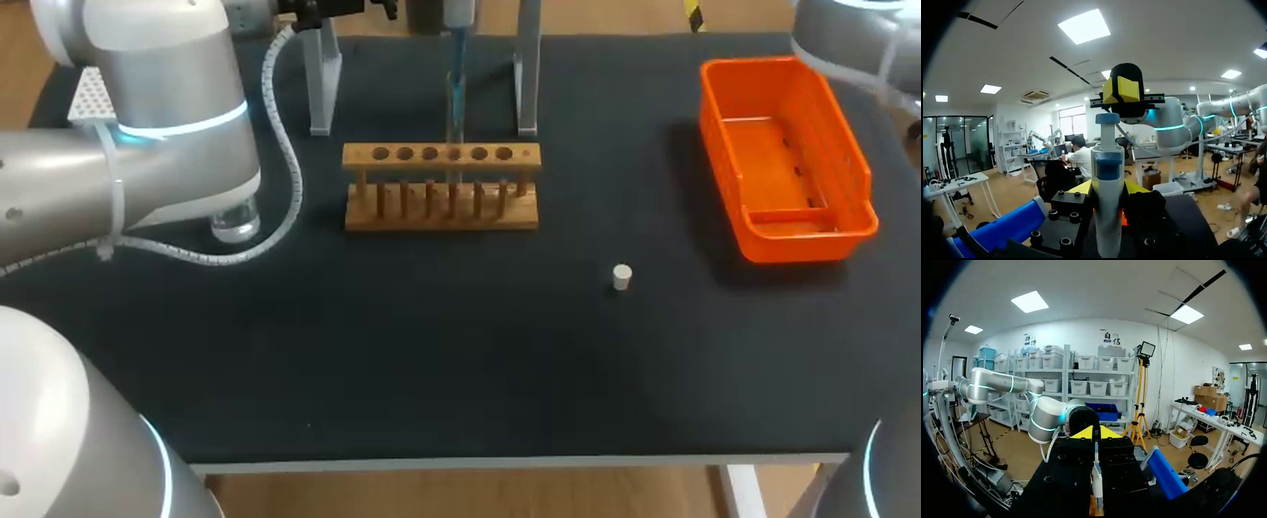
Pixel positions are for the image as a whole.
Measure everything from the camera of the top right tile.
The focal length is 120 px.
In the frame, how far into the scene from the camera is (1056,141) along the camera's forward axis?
11.707 ft

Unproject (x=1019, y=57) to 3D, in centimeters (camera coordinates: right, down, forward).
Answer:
(-144.0, -133.7, 171.5)

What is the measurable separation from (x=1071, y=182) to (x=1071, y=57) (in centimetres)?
218.1

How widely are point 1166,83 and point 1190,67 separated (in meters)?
1.099

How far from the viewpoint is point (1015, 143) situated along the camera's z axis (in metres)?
4.082

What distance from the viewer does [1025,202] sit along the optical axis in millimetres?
1792

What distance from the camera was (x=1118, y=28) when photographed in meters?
1.383

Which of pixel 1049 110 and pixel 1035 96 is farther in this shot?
pixel 1049 110

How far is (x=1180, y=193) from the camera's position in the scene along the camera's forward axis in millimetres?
1250

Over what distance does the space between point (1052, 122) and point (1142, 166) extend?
194.57 inches

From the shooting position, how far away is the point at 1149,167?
8.074 feet

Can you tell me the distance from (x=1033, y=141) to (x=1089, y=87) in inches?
94.75

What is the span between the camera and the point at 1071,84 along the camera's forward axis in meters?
3.529

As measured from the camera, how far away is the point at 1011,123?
3939mm

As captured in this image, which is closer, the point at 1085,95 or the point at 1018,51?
the point at 1018,51

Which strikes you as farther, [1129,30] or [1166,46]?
[1166,46]

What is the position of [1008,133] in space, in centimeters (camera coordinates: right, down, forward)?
(-327.8, 14.6, 389.3)
